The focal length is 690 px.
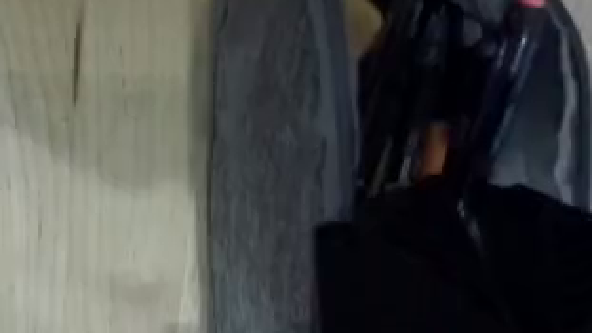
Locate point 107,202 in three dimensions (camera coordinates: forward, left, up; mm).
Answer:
(268, 73, -14)

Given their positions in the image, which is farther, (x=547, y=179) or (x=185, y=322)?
(x=185, y=322)

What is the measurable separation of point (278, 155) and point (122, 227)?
95mm

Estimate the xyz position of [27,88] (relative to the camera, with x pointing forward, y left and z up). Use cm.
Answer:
(24.0, 9.3, 2.7)

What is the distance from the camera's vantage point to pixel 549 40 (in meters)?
0.21

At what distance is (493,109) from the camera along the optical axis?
0.740 feet

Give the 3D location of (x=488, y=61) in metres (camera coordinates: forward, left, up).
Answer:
(0.220, -0.061, 0.034)

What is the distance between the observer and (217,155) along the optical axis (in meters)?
0.24

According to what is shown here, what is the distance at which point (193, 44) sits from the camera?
9.74 inches

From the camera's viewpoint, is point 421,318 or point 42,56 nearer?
point 421,318

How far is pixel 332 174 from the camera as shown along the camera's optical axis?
0.631 feet

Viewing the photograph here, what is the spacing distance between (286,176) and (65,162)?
0.314 feet

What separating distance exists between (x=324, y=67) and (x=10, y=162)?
12.9 cm

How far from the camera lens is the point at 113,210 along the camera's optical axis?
270mm

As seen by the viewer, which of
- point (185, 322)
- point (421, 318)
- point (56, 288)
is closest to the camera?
point (421, 318)

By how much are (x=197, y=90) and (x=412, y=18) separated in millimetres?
84

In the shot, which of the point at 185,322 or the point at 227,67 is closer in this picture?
the point at 227,67

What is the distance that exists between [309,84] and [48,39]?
3.86 inches

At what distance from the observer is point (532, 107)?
0.716ft

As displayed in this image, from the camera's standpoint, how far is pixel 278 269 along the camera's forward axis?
21.9cm

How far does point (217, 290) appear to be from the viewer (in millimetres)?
262

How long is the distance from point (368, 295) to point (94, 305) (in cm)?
19.4

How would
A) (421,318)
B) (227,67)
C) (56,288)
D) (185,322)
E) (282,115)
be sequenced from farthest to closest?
(185,322)
(56,288)
(227,67)
(282,115)
(421,318)
